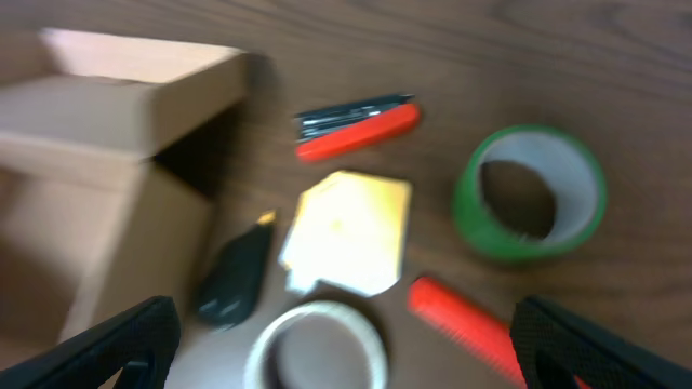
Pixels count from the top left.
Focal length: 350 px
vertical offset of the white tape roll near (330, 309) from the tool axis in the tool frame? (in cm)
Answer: 11.5 cm down
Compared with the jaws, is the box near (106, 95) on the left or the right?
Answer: Left
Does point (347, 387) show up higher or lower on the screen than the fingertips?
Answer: Lower
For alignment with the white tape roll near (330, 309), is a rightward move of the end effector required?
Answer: No
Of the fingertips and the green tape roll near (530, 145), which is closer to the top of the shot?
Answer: The green tape roll near (530, 145)
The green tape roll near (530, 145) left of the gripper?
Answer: No
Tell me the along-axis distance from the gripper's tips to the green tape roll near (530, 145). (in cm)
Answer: About 17.6 cm
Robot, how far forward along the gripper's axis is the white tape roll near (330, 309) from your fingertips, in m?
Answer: About 0.128 m
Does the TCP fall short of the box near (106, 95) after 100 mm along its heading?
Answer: Yes
